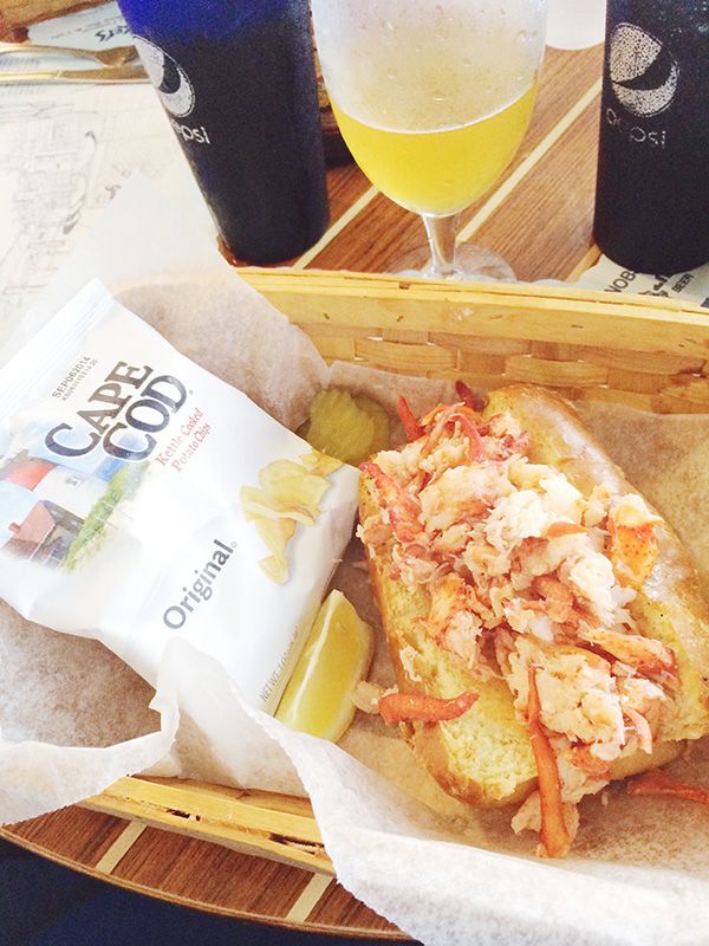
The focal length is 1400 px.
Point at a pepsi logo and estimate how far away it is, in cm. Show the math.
Location: (642, 70)
Endpoints: (623, 23), (657, 114)
Size in pixels = √((657 − 623)² + (114 − 23)²) = 97 px
True size ≈ 4.3 cm
Distance = focal length × true size / size in pixels = 1400 × 4.3 / 97 = 62.1 cm
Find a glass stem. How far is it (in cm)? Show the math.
Location: (441, 245)
Endpoints: (440, 216), (442, 278)
Size in pixels = √((442 − 440)² + (278 − 216)²) = 62 px
True size ≈ 3.1 cm
Distance = focal length × true size / size in pixels = 1400 × 3.1 / 62 = 70.0 cm
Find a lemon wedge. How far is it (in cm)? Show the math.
Location: (329, 672)
Endpoints: (310, 733), (349, 602)
Size in pixels = √((349 − 310)² + (733 − 602)²) = 137 px
True size ≈ 6.2 cm
Distance = focal length × true size / size in pixels = 1400 × 6.2 / 137 = 63.4 cm
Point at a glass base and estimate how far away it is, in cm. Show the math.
Location: (463, 265)
Endpoints: (392, 263), (513, 270)
Size in pixels = √((513 − 392)² + (270 − 263)²) = 121 px
True size ≈ 6.5 cm
Distance = focal length × true size / size in pixels = 1400 × 6.5 / 121 = 75.2 cm
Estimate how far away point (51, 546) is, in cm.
61.0
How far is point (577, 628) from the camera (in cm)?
57.4
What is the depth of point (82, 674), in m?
0.623
